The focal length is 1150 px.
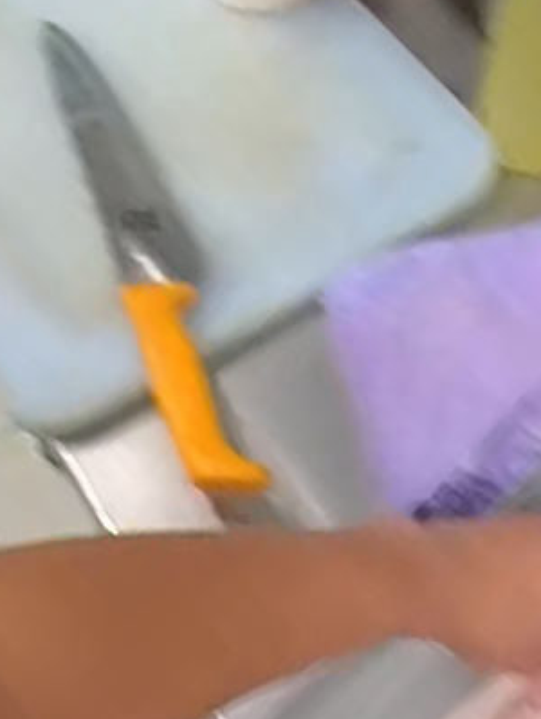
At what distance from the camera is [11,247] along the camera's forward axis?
0.708 metres

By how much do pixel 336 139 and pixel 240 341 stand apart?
154 mm

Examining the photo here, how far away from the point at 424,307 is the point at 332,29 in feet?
0.717

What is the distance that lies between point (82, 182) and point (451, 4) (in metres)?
0.307

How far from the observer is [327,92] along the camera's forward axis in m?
0.736

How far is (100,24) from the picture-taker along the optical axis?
761 mm

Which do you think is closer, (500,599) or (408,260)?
(500,599)

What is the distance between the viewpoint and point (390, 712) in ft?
1.883

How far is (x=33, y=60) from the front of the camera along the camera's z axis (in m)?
0.744

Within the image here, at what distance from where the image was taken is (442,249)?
2.254 ft

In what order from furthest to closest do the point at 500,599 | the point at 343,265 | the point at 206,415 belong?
the point at 343,265 → the point at 206,415 → the point at 500,599

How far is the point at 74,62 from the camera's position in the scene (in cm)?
74.1

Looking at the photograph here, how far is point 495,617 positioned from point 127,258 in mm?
304

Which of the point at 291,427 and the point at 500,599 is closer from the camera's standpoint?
the point at 500,599

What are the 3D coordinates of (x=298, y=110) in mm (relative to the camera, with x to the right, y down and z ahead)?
(18, -159, 728)

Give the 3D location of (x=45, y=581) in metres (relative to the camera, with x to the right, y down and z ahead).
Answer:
(-0.069, 0.069, 0.353)

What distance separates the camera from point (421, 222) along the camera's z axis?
69.3 centimetres

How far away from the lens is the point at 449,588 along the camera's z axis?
1.603 feet

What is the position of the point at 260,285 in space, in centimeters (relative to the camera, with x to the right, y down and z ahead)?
(-0.6, -4.3, 66.1)

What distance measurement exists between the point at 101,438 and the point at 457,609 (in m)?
0.248

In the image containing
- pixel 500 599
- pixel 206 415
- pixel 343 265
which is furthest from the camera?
pixel 343 265

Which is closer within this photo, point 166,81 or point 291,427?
point 291,427

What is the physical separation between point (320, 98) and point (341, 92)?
1.5 cm
